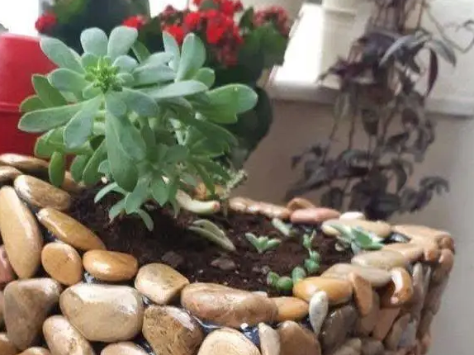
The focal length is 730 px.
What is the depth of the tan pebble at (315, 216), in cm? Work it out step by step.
Edge pixels: (289, 218), (339, 213)
Real size ≈ 4.9 cm
Apparent size = √((339 - 289)² + (218 - 213)²) = 50 px
Distance = focal length · real size / apparent size = 730 · 4.9 / 50 = 71.5 cm
